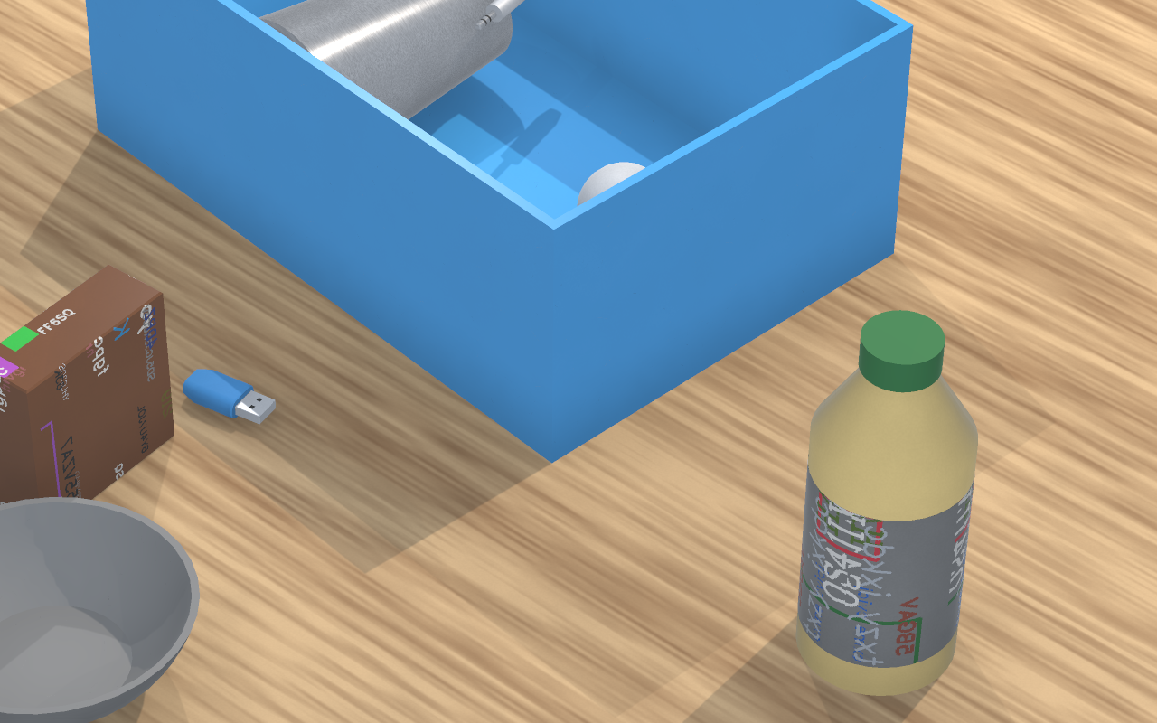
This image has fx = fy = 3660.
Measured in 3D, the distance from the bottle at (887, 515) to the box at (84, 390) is 0.3 m.
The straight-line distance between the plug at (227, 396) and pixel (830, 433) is 0.3 m.
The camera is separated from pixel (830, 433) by 1.3 m.
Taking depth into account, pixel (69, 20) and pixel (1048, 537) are 0.5 m apart.
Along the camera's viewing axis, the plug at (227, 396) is 1.5 m out.
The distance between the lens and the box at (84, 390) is 1.4 m.
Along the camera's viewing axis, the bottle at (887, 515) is 1.3 m out.
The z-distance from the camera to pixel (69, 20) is 1.7 m.
